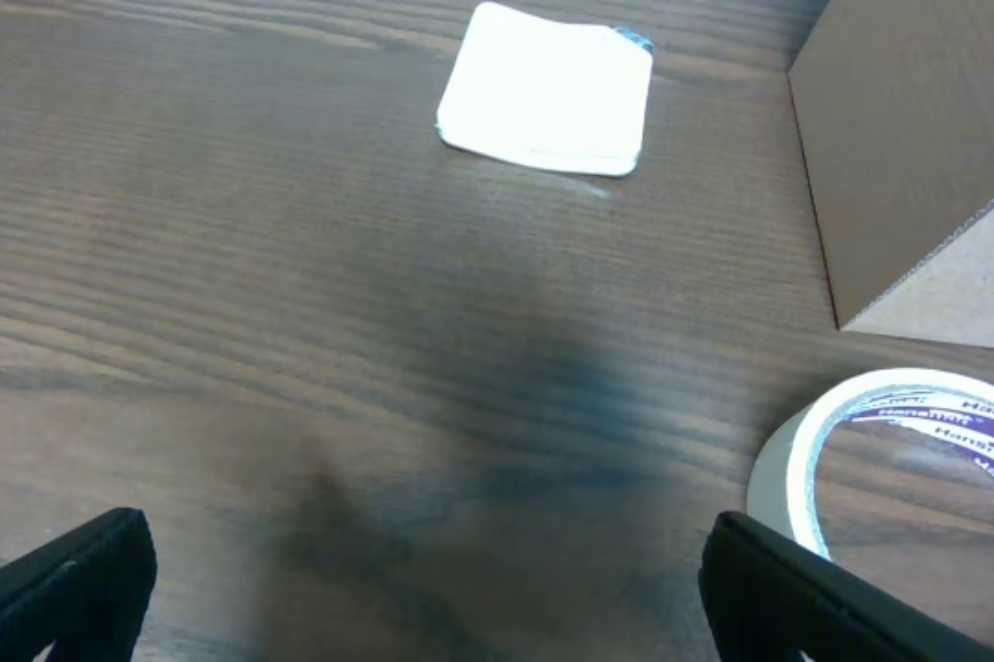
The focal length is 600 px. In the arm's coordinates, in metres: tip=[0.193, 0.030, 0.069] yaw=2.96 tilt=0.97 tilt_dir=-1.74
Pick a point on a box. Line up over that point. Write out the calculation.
Box: at (899, 72)
Where the gripper would land: (422, 598)
Offset right in the image ≈ 0.147 m
Offset up in the image ≈ 0.142 m
Image right, in the arm's axes = (cos(yaw), sin(yaw)) = (cos(2.96), sin(2.96)) = (-0.984, 0.181)
Image up, in the arm's axes = (-sin(yaw), cos(yaw)) = (-0.181, -0.984)
Move = offset right × image right + offset up × image up = 0.147 × (-0.984, 0.181) + 0.142 × (-0.181, -0.984) = (-0.170, -0.113) m
Goal = tip + move = (0.193, 0.030) + (-0.170, -0.113) = (0.023, -0.083) m
Length of the move = √((-0.170)² + (-0.113)²) = 0.204 m
Lined up before moving (within 0.02 m)? 0.204 ≥ 0.02, so no
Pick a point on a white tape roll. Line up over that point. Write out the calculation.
White tape roll: at (939, 403)
Where the gripper would land: (422, 598)
Offset right in the image ≈ 0.148 m
Offset up in the image ≈ 0.050 m
Image right, in the arm's axes = (cos(yaw), sin(yaw)) = (cos(2.96), sin(2.96)) = (-0.984, 0.181)
Image up, in the arm's axes = (-sin(yaw), cos(yaw)) = (-0.181, -0.984)
Move = offset right × image right + offset up × image up = 0.148 × (-0.984, 0.181) + 0.050 × (-0.181, -0.984) = (-0.155, -0.022) m
Goal = tip + move = (0.193, 0.030) + (-0.155, -0.022) = (0.038, 0.008) m
Length of the move = √((-0.155)² + (-0.022)²) = 0.157 m
Lined up before moving (within 0.02 m)? 0.157 ≥ 0.02, so no
